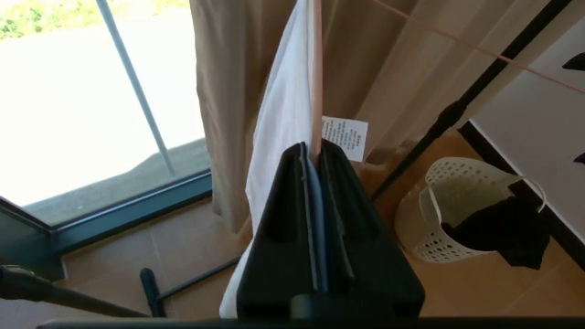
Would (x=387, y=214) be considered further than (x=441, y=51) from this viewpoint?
Yes

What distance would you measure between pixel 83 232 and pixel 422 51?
128.0 centimetres

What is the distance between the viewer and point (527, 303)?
122.7 cm

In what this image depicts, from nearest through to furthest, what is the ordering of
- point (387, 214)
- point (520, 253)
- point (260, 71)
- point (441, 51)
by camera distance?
point (260, 71) → point (441, 51) → point (520, 253) → point (387, 214)

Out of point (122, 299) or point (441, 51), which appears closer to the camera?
point (441, 51)

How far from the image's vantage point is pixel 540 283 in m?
1.283

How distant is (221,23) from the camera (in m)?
0.420

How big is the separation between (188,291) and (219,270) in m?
0.129

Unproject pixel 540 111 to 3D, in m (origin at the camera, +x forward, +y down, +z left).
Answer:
(1.294, -0.232, -1.119)

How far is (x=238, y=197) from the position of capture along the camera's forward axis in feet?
3.056

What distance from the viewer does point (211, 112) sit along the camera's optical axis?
1.941 feet

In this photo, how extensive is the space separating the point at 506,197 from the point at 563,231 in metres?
0.511

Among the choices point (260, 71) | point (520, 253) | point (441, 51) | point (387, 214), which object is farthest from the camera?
point (387, 214)

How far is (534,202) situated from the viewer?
3.496ft

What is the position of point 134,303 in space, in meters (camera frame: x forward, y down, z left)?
(1.026, 0.486, 0.532)

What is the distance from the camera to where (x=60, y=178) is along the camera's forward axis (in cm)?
98.9

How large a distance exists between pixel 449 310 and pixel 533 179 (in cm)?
78.0

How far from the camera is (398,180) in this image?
1.461 m

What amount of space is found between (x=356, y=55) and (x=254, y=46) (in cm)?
26.8

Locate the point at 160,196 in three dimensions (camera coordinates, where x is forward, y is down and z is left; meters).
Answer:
(1.222, 0.134, 0.524)

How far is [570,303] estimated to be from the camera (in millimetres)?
1252

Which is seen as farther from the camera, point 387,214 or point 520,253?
point 387,214

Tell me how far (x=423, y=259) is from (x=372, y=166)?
0.471 m
